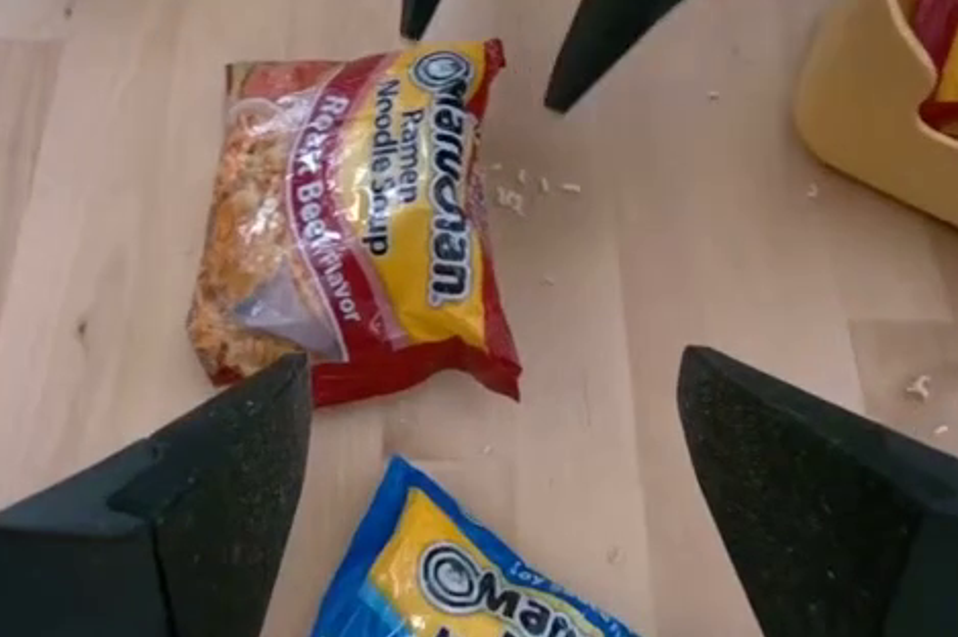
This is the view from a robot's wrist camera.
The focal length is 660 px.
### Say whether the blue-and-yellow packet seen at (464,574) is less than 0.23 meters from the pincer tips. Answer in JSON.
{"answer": true}

